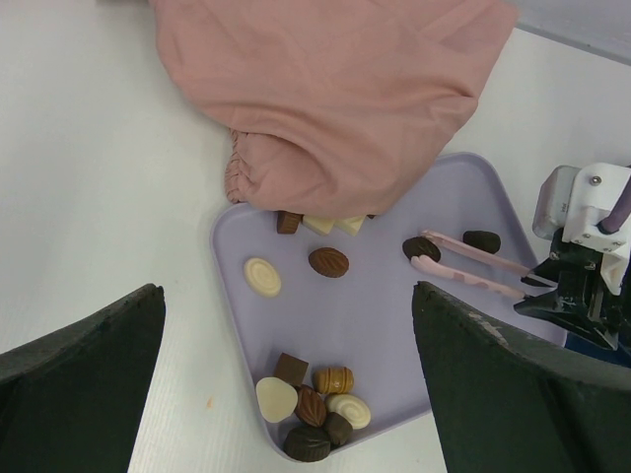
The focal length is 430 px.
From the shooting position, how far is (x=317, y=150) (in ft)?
1.14

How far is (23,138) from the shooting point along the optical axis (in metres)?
0.36

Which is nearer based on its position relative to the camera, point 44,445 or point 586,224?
point 44,445

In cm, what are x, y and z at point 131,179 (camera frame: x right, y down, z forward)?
(-16.4, -5.1, 37.1)

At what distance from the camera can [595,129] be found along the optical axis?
1.742 feet

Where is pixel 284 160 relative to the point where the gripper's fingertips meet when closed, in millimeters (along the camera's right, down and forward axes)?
(-16, -82, 203)

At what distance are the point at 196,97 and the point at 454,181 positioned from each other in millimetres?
270

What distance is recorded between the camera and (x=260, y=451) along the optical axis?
0.33 metres

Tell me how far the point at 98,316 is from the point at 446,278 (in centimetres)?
36.0

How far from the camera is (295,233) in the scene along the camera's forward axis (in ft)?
1.26

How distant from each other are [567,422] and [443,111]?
38.5cm

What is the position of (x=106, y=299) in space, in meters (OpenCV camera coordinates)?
(-0.170, 0.051, 0.336)

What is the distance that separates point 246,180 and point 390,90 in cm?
17.6

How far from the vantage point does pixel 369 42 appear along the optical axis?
1.406ft

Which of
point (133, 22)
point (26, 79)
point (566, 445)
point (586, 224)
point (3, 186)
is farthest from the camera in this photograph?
point (133, 22)

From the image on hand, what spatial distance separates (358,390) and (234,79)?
0.941 ft

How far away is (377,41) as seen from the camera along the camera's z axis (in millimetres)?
431

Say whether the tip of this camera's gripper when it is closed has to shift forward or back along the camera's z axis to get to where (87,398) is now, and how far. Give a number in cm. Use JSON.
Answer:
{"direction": "back", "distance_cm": 6.0}

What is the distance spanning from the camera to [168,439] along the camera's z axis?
31.7 centimetres

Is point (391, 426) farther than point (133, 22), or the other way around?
point (133, 22)

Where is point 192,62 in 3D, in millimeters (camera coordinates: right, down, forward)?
(-105, -148, 357)

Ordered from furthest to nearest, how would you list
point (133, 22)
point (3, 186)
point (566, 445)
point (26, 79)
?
point (133, 22)
point (26, 79)
point (3, 186)
point (566, 445)

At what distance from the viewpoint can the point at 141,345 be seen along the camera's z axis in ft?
0.40

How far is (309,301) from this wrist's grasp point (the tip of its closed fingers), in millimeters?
229

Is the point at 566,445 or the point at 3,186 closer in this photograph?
the point at 566,445

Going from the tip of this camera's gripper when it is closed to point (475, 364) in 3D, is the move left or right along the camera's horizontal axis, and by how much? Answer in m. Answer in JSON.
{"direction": "right", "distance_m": 0.047}

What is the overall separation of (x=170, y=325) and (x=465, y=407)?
0.937ft
